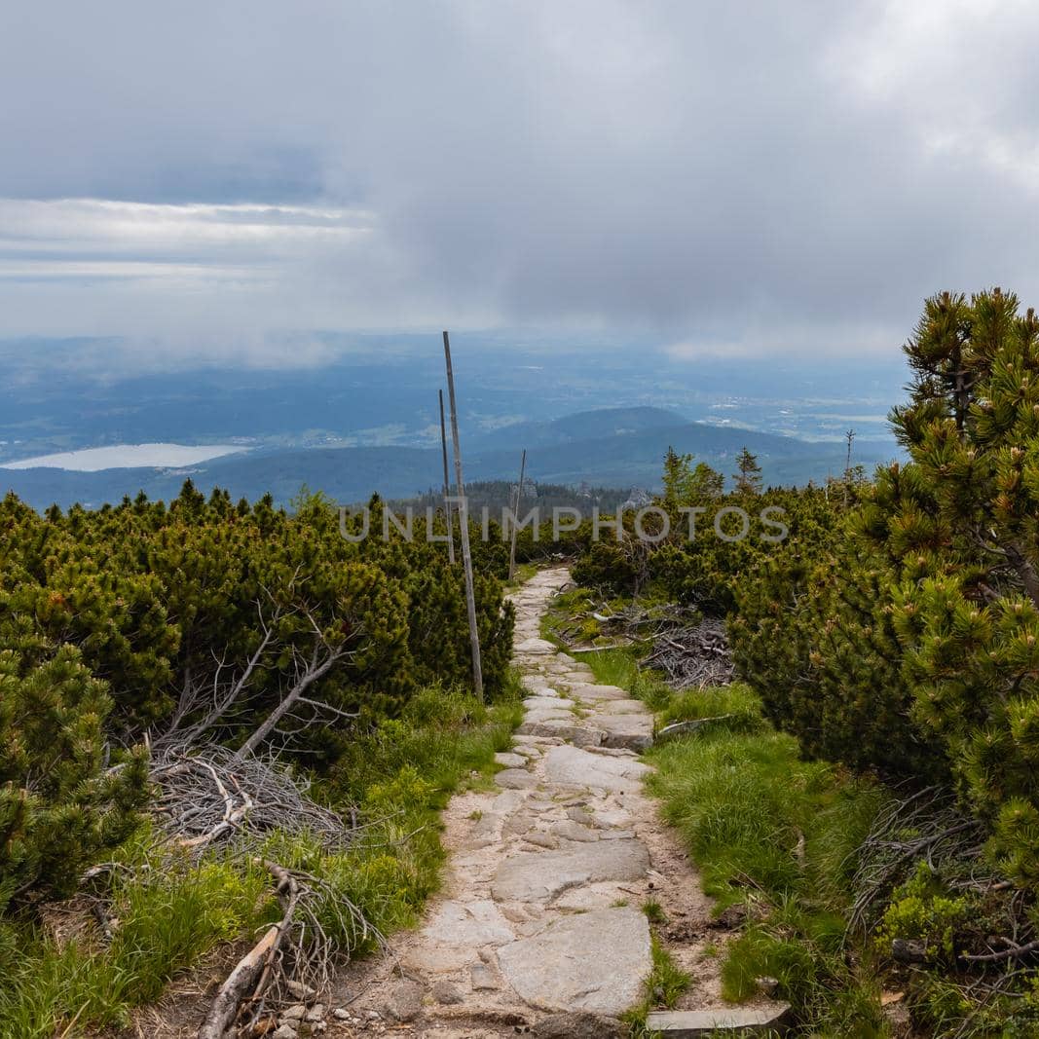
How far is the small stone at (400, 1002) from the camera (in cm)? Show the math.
Endpoints: (404, 978), (404, 1022)
True span ≈ 20.8 cm
Apparent span = 1022 - 978 = 44 px
Focal length ≈ 880 px
Depth = focal length * true span / apparent span = 880 * 20.8 / 44 = 416.0 cm
